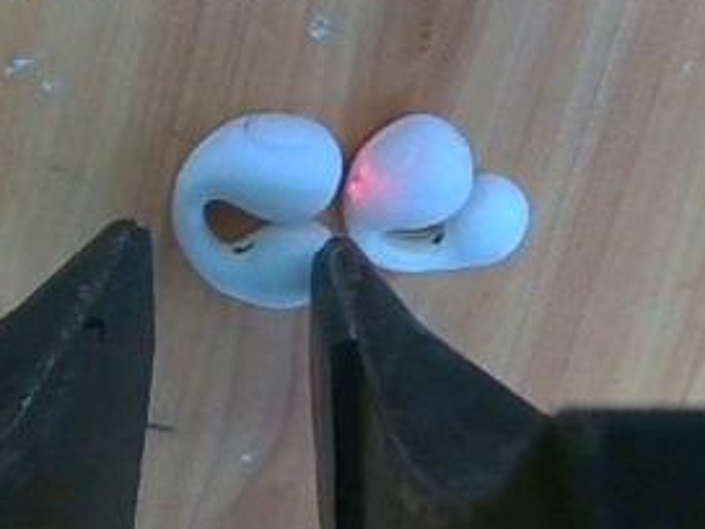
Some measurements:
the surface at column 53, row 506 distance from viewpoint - 9.0 cm
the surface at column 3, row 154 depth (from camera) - 14.2 cm
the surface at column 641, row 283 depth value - 19.0 cm
